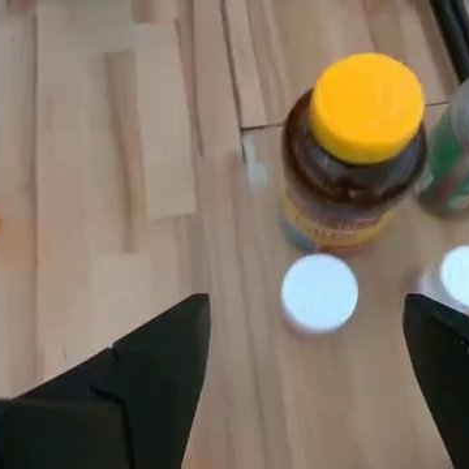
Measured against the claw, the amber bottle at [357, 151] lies right.
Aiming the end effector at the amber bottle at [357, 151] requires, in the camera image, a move up.
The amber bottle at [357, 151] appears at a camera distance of 17.6 centimeters.
